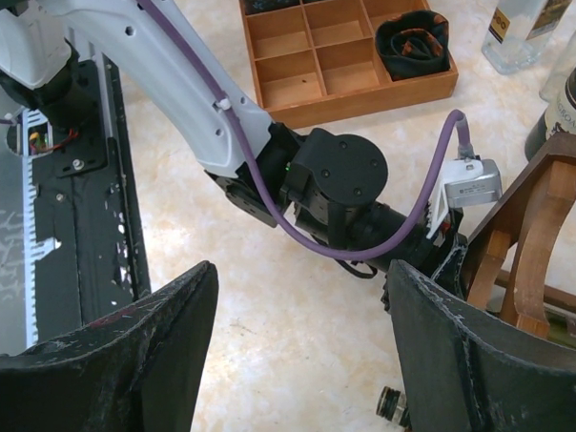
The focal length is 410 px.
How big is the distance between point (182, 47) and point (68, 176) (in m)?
0.37

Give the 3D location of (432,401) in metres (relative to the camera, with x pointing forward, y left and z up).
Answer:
(0.096, -0.035, -0.044)

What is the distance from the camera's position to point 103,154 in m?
0.58

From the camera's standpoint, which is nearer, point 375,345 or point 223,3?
point 375,345

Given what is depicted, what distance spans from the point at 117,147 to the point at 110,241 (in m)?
0.14

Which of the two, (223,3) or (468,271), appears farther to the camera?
(223,3)

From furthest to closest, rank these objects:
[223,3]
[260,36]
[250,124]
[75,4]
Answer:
[223,3] > [260,36] > [250,124] > [75,4]

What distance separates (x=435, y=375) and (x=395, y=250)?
10.27 inches

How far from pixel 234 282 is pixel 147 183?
0.19 m

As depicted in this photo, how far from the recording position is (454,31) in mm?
596

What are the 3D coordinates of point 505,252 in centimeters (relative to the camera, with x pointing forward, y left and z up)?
(31.4, -17.2, -2.9)

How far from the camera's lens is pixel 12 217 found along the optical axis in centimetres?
55.9

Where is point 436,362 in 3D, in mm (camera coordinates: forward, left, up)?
(94, -35, -34)

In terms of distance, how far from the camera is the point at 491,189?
310mm

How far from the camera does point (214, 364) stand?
46.0 centimetres

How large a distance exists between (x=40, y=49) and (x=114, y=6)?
251mm

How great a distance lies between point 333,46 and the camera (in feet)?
1.83

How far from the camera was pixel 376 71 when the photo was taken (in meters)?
0.57

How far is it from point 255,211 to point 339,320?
0.17m

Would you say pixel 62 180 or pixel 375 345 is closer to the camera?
pixel 375 345

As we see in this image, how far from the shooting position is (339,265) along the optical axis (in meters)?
0.48

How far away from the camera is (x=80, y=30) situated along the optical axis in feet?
0.91

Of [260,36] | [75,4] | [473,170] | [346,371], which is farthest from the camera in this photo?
[260,36]
